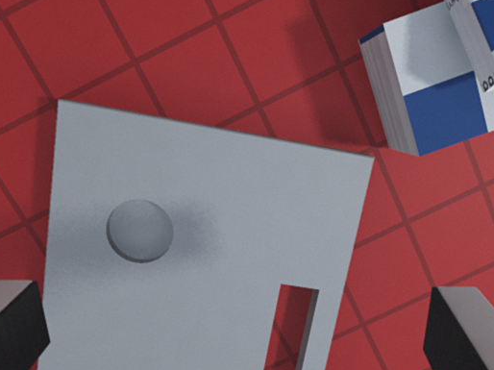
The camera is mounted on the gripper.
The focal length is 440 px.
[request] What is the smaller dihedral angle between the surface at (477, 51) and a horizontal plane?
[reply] About 90 deg.
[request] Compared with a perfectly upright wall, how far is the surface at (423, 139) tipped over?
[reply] About 90 deg.
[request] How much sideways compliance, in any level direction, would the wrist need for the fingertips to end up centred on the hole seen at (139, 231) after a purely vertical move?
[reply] About 3 cm.
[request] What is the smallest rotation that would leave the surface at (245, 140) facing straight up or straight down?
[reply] About 1 deg.
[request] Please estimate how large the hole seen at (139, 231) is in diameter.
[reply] About 2 cm.
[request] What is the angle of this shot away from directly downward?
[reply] About 10 deg.
